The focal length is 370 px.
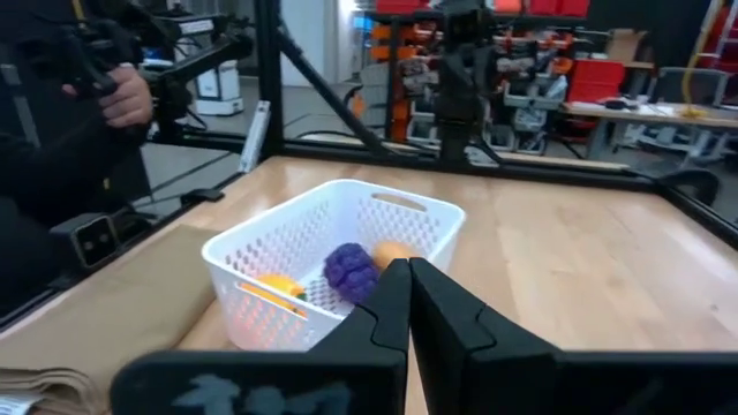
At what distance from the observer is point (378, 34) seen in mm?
2509

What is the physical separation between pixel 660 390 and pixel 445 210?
33.2 centimetres

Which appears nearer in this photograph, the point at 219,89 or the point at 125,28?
the point at 125,28

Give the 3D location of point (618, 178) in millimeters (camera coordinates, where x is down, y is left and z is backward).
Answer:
(-55, -448, -671)

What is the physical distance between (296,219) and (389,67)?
234.5cm

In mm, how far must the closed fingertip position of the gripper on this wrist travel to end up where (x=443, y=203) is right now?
261

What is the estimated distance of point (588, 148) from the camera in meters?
2.408

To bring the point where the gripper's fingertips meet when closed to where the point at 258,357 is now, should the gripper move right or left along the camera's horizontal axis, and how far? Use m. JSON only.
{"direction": "left", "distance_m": 0.021}

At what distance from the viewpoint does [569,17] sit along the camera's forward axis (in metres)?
1.835

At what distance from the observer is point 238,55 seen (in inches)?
33.85

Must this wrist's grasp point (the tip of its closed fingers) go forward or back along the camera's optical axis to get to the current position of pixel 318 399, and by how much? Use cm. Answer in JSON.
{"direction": "back", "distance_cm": 7.4}

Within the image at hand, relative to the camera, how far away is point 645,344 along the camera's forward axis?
316 mm

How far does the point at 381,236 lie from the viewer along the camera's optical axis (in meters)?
0.409

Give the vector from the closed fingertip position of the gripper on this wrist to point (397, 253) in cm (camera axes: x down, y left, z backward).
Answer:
(2.4, -1.5, -24.9)

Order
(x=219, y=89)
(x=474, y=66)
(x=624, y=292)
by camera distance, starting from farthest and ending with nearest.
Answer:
(x=219, y=89), (x=474, y=66), (x=624, y=292)

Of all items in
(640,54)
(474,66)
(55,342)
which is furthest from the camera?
(640,54)

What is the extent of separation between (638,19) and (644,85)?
54.6 centimetres

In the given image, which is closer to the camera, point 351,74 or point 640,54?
point 640,54

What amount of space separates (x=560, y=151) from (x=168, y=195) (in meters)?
3.065

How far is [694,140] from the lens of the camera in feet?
9.208

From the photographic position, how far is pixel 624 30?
122.01 inches

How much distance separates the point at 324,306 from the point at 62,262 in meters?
0.262

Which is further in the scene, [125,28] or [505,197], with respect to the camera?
[125,28]

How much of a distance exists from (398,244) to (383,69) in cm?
237.9

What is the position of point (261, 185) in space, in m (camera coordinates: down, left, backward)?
(-0.038, 0.177, -0.606)

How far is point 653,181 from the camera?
0.650 metres

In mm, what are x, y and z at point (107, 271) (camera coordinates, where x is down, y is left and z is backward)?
(61, 254, -358)
